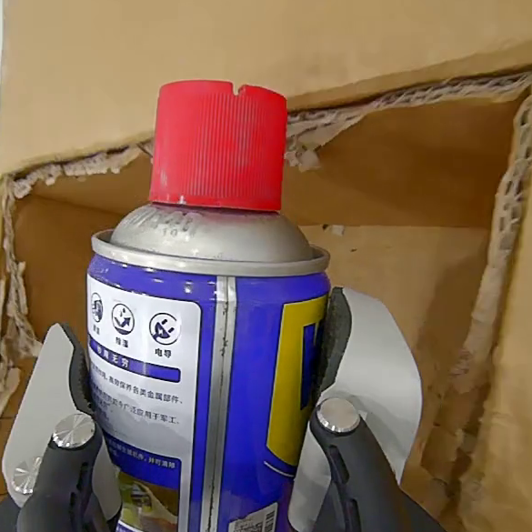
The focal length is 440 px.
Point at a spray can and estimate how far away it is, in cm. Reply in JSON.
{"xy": [206, 291], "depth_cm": 9.0}
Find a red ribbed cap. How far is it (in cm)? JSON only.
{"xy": [218, 151], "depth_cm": 9.6}
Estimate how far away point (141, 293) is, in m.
0.09
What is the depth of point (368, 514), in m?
0.07
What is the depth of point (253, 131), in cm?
9.7
